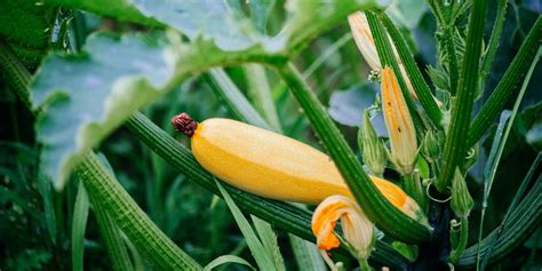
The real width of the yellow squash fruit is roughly 0.052m.
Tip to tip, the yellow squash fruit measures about 0.205m.
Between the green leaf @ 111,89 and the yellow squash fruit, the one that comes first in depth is the green leaf.
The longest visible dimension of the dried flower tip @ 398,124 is 0.086m.
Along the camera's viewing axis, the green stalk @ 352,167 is 0.923m out.
